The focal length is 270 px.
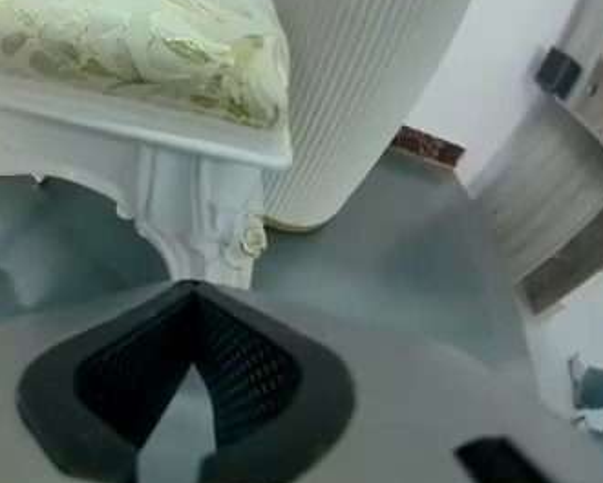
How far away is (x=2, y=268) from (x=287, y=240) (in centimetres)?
51.4

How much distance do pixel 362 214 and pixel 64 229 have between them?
24.00 inches

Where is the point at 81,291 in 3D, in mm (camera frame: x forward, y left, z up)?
(356, 329, -104)

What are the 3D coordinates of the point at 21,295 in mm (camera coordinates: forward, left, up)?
(302, 415, -125)

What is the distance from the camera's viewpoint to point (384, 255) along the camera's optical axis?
64.5 centimetres

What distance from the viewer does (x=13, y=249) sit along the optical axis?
308 millimetres

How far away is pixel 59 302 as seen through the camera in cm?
33.3

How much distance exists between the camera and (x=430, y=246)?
73.7 cm

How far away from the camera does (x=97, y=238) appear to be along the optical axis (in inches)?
15.33

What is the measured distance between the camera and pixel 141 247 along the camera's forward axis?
42.3 centimetres

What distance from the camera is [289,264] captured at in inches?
20.96

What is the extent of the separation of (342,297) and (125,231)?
0.413 meters

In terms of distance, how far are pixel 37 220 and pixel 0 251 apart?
87mm

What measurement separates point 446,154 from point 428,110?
195 mm

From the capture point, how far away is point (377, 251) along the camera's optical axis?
2.093 ft

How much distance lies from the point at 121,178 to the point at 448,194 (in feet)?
3.050

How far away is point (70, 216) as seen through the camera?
37.3 centimetres

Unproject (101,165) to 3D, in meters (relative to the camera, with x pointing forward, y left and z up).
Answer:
(0.094, 0.085, 0.029)
